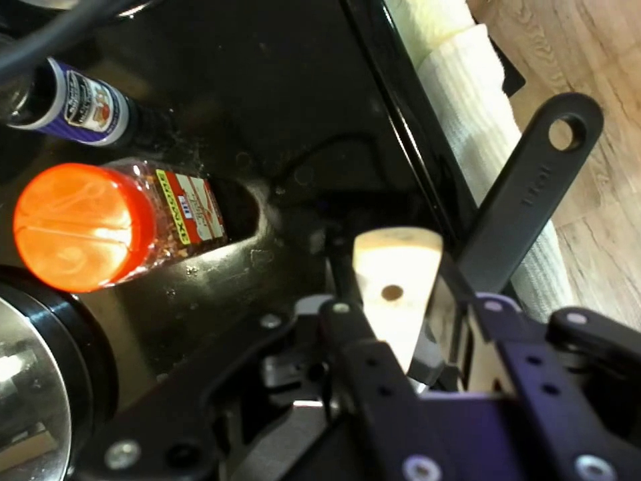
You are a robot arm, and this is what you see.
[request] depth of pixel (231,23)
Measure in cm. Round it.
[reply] around 34 cm
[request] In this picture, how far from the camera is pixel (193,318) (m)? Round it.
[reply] around 0.37 m
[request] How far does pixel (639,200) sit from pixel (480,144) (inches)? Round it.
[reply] around 42 in
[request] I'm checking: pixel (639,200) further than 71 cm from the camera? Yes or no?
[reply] yes
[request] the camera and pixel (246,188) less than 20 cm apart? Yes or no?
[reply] no
